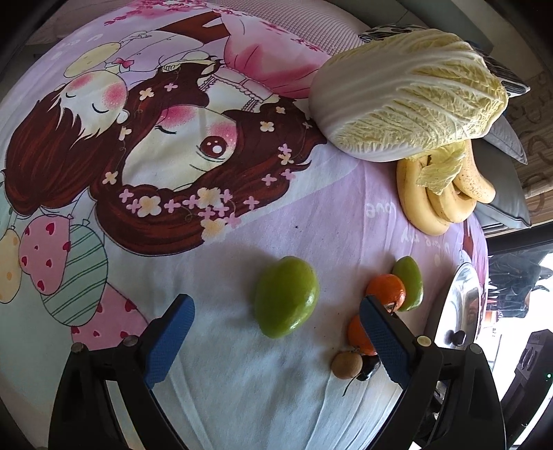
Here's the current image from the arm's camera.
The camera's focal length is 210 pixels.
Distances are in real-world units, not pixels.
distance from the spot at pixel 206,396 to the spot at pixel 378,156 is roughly 24.0 cm
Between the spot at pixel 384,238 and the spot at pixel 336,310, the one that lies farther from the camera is the spot at pixel 384,238.
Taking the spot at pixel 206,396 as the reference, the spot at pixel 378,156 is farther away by 5.1 cm.
